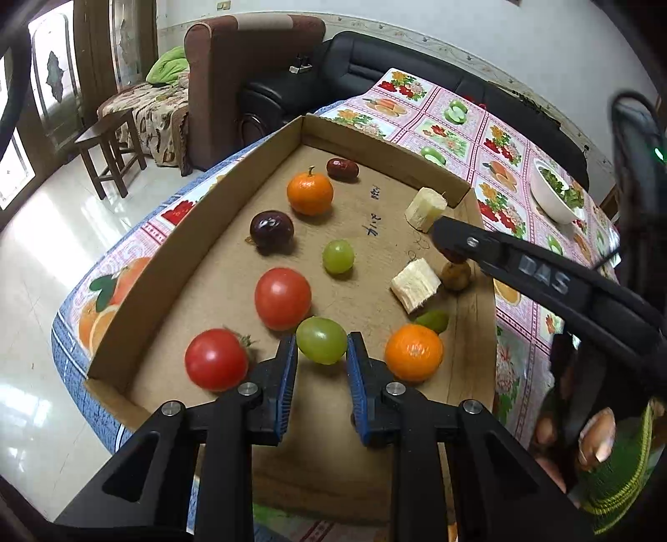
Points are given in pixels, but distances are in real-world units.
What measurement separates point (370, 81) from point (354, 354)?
1.57m

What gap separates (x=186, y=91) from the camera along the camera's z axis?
126.0 centimetres

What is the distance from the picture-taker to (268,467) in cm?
10.7

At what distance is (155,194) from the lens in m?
1.26

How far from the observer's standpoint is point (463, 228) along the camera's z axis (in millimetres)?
133

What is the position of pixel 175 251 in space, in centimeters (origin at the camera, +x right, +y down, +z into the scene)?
(-8.8, -1.3, 13.8)

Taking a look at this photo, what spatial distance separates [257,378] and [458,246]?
0.412 feet

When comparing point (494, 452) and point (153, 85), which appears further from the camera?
point (153, 85)

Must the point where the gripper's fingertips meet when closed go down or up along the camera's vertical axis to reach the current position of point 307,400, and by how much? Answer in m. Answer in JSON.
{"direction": "down", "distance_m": 0.036}

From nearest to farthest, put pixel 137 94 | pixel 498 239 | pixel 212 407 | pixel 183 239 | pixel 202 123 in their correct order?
pixel 212 407 < pixel 498 239 < pixel 183 239 < pixel 202 123 < pixel 137 94

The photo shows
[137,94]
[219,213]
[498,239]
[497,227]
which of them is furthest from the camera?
[137,94]

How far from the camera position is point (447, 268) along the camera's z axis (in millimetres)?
187

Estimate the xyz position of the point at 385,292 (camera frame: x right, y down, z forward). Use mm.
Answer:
(46, 14, 179)

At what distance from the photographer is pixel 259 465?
0.11 m

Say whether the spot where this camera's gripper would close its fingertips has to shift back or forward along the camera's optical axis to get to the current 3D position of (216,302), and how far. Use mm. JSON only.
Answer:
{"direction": "forward", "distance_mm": 23}

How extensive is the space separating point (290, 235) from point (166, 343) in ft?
0.36

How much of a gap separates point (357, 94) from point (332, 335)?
150.6 centimetres

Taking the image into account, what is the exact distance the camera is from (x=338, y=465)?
113 mm

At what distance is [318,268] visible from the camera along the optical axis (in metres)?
0.18

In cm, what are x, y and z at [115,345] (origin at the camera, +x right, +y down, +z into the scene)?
(-10.9, 3.8, 10.0)

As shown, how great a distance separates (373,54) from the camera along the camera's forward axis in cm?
106.9

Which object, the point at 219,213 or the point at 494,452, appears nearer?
the point at 494,452

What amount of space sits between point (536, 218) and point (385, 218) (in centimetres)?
30.7

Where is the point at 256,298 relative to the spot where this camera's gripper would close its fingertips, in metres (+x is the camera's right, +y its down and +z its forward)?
(-0.035, -0.021, 0.005)

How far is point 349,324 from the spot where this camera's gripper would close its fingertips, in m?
0.04

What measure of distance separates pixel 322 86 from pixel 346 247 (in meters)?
1.47

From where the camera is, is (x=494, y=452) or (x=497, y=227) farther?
(x=497, y=227)
